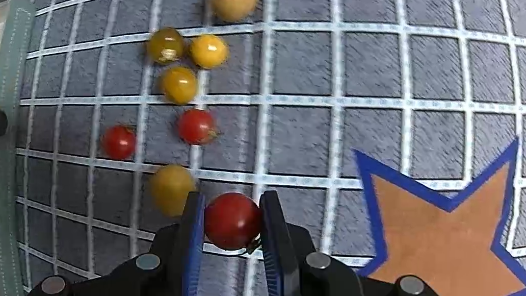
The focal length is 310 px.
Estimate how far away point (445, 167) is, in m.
0.138
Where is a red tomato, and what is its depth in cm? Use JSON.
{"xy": [233, 220], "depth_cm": 10.9}
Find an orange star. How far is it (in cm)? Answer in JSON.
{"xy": [431, 236], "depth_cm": 13.5}
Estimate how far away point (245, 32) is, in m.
0.179
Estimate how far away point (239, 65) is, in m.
0.178
